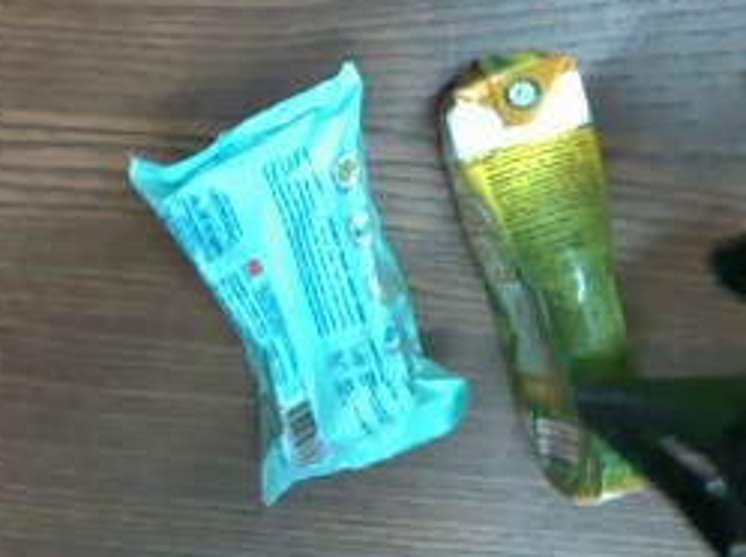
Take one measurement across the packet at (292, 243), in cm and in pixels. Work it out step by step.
Actual span ≈ 11.9 cm
Edge pixels: (243, 124), (382, 458)
Span in the image = √((382 − 243)² + (458 − 124)²) = 362 px
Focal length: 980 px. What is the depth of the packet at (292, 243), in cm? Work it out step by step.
Depth = focal length × actual span / span in the image = 980 × 11.9 / 362 = 32.2 cm
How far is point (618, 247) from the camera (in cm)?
34.3
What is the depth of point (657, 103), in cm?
34.3
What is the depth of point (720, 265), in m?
0.30
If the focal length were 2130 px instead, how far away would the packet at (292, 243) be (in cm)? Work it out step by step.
Depth = focal length × actual span / span in the image = 2130 × 11.9 / 362 = 70.0 cm
